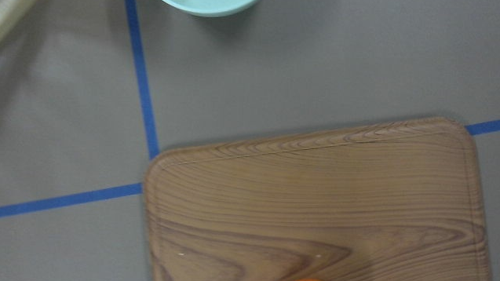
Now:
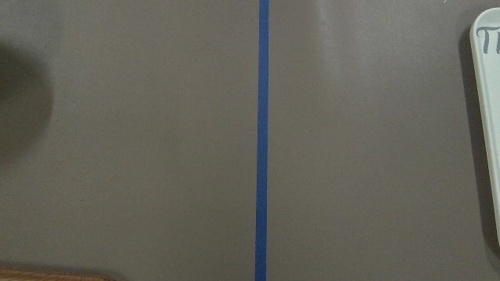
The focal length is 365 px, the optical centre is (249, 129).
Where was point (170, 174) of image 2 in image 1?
[472, 13]
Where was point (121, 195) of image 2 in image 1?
[431, 41]
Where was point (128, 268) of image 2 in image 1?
[457, 105]
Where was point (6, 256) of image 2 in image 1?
[342, 117]
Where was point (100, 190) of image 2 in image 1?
[410, 41]
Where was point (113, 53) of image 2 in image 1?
out of view
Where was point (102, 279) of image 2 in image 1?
[441, 117]
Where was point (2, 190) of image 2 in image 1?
[316, 60]
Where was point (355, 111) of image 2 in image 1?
out of view
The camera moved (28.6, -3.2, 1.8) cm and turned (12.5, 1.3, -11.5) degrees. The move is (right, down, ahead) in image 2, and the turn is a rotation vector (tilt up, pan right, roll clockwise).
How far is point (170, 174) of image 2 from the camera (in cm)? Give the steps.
Match in image 1: (472, 13)
Lens distortion: small
Corrected for the turn = (472, 13) rotated by (-12.5, -1.3, 11.5) degrees = (464, 140)
Parallax in x = 464 - 170 = 294 px
Pixels from centre = 464 - 249 = 215 px
Depth = (focal length * move right - pixels from centre * move ahead) / parallax = (365 * 28.6 - 215 * 1.8) / 294 = (10439 - 387) / 294 = 10052 / 294 = 34.2 cm
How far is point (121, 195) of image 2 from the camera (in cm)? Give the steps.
Match in image 1: (431, 41)
Lens distortion: small
Corrected for the turn = (431, 41) rotated by (-12.5, -1.3, 11.5) degrees = (423, 158)
Parallax in x = 423 - 121 = 302 px
Pixels from centre = 423 - 249 = 174 px
Depth = (focal length * move right - pixels from centre * move ahead) / parallax = (365 * 28.6 - 174 * 1.8) / 302 = (10439 - 313.2) / 302 = 10125.8 / 302 = 33.5 cm
